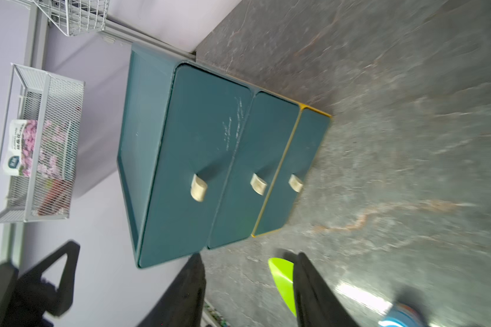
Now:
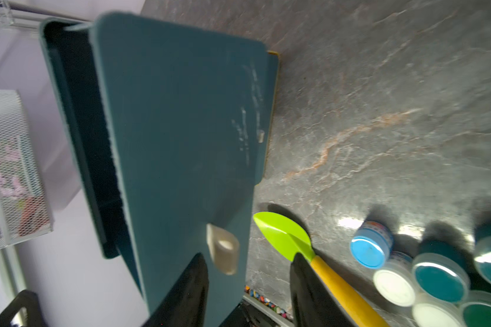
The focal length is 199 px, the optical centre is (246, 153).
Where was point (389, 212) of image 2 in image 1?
[426, 301]
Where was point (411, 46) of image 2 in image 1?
[472, 145]
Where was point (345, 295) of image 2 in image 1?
out of view
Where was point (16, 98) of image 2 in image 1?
[81, 89]
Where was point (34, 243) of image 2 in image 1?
[42, 226]
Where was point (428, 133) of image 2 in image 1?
[482, 231]
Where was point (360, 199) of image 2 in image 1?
[394, 277]
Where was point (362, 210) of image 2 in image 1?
[395, 288]
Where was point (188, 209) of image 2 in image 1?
moved
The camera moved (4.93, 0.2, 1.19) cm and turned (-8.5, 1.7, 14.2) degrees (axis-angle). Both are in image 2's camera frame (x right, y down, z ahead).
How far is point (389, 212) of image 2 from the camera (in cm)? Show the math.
Same point in image 1: (426, 301)
Lens distortion: small, but non-square pixels can throw off triangulation
Depth by eye ≈ 20.8 cm
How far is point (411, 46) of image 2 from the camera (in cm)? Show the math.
Same point in image 1: (472, 145)
Lens distortion: small, but non-square pixels can throw off triangulation
Depth by eye ≈ 16.8 cm
